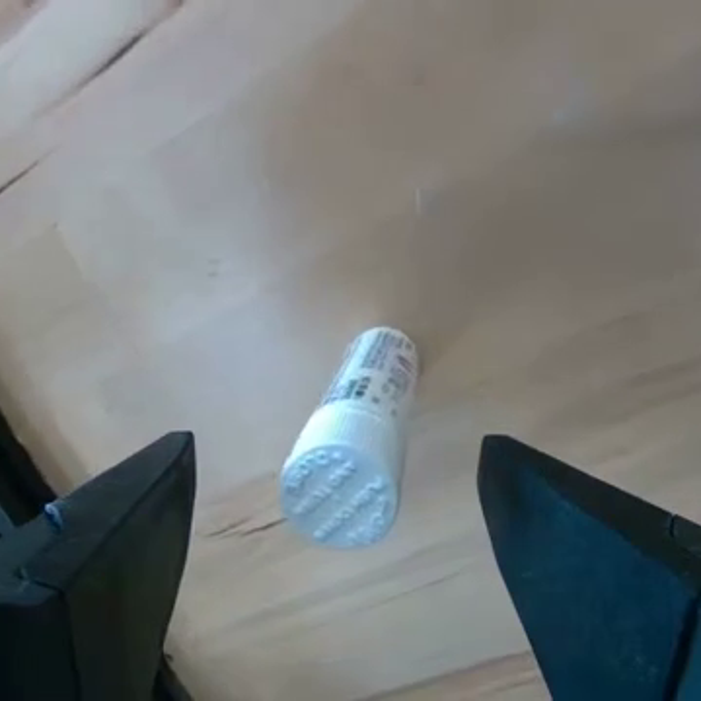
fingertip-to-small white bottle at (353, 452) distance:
1.3 centimetres
